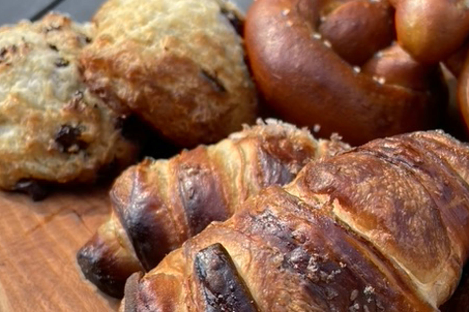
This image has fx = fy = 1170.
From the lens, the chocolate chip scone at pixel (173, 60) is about 49 centimeters away.
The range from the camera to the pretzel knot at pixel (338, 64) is 50 centimeters.
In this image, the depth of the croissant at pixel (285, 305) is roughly 37 centimeters.
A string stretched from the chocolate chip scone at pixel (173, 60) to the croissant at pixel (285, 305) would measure 16 centimeters.
